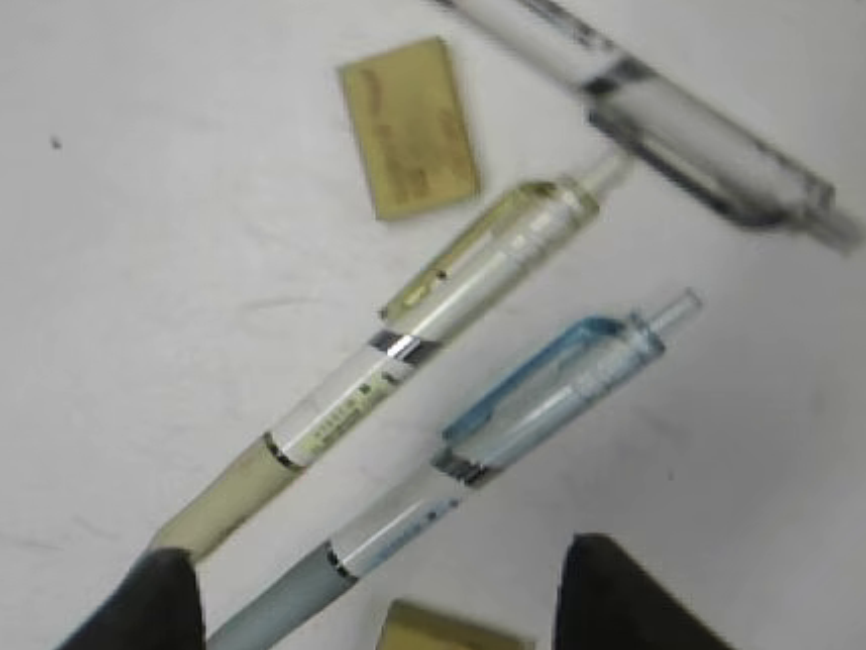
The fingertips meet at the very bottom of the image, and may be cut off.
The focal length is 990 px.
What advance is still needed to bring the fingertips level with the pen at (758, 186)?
roughly 3.4 inches
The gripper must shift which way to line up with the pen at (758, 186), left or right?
right
